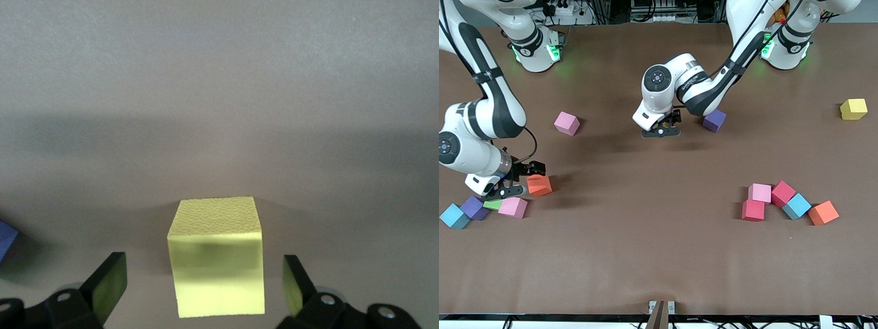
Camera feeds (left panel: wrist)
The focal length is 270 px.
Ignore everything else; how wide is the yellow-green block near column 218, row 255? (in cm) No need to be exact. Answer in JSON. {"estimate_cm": 6}
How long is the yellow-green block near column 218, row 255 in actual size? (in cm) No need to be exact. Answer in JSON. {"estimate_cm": 8}
